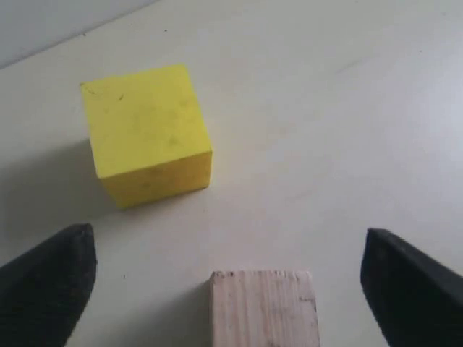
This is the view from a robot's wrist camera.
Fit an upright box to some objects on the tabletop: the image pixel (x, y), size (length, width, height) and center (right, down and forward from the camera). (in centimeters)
- yellow cube: [150, 141], [6.2, 5.9, 5.9], [-5.0, -1.9, 21.9] cm

